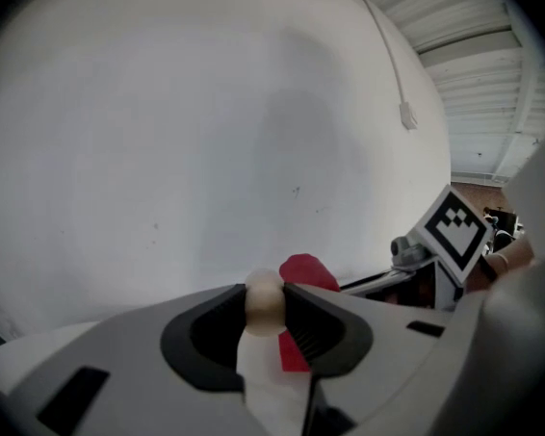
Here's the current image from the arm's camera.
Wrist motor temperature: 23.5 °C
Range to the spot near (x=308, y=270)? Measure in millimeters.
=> 173 millimetres
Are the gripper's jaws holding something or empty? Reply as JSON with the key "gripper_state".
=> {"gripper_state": "holding something"}
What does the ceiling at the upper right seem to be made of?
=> It seems to be made of ribbed or corrugated metal sheets.
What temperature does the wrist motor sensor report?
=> 23.5 °C
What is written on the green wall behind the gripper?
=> The wall is white, with no writing visible.
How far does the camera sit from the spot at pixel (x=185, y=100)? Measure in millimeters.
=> 162 millimetres
